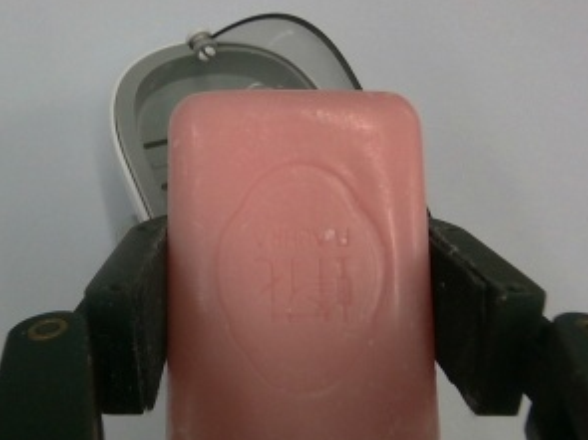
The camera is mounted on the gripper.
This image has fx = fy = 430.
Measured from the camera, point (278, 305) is 3 in away.
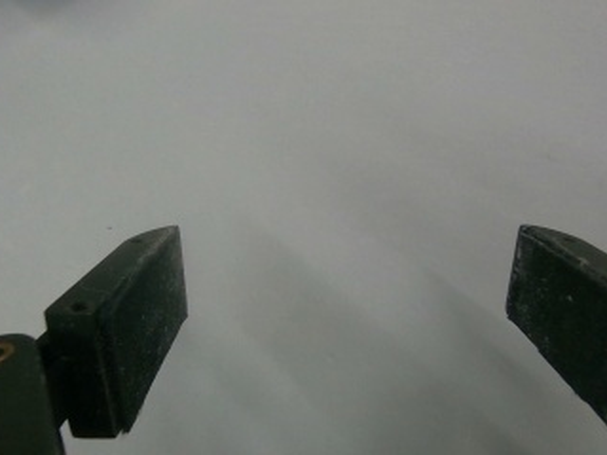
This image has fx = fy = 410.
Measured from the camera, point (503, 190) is 5 in away.
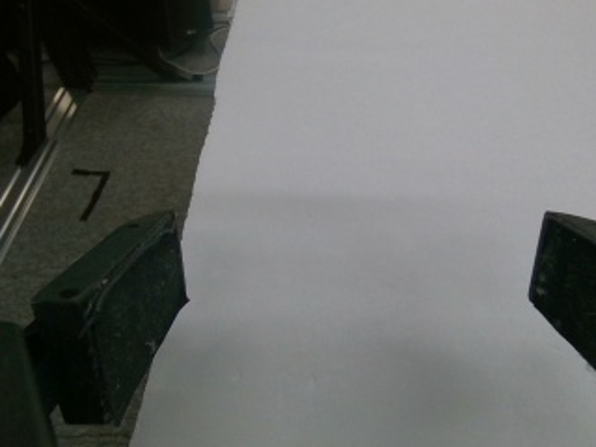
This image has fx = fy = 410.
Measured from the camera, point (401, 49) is 11 in away.
